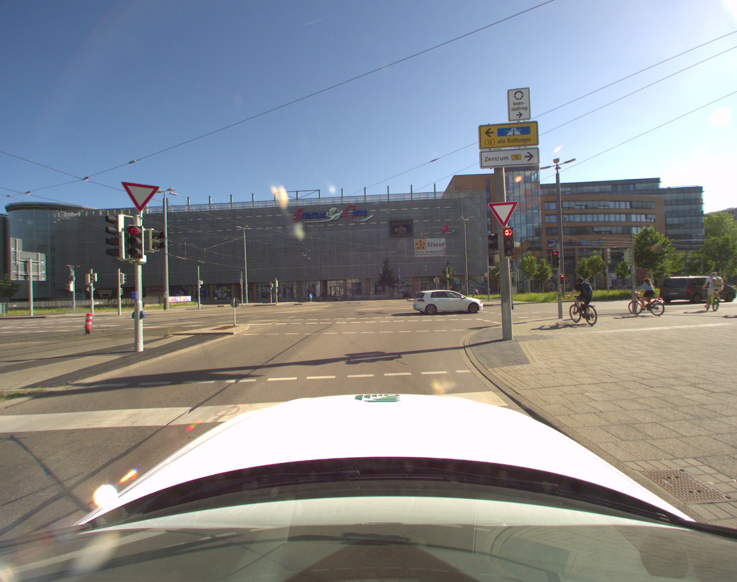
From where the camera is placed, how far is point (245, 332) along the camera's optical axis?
1038 centimetres

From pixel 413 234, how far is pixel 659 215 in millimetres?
64079

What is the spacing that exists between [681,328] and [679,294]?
52.4 feet

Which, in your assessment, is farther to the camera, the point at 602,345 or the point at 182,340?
the point at 182,340

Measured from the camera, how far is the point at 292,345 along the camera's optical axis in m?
7.77

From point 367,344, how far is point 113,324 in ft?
51.4

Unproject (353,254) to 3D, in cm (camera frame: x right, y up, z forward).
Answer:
(-459, 794, 6321)

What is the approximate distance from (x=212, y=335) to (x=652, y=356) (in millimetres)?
11850

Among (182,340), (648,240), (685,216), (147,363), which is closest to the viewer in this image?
(147,363)

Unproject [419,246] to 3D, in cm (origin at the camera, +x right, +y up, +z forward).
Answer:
(1031, 957, 6216)

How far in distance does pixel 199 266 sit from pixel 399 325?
6864 centimetres

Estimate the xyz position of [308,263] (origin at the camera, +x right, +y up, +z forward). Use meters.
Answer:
(-14.98, 5.81, 63.91)

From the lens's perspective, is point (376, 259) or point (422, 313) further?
point (376, 259)

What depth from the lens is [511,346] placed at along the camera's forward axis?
276 inches

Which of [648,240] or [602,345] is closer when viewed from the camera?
[602,345]

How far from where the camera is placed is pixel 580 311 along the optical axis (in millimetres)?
10458

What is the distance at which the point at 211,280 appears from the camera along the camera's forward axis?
65214 millimetres

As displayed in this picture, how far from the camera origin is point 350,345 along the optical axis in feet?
25.5

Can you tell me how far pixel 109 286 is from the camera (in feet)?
217

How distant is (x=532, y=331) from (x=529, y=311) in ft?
27.7

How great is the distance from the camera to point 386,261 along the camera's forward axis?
54337 millimetres

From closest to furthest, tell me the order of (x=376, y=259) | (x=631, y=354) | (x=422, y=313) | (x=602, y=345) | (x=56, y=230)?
1. (x=631, y=354)
2. (x=602, y=345)
3. (x=422, y=313)
4. (x=376, y=259)
5. (x=56, y=230)

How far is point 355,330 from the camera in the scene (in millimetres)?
10460
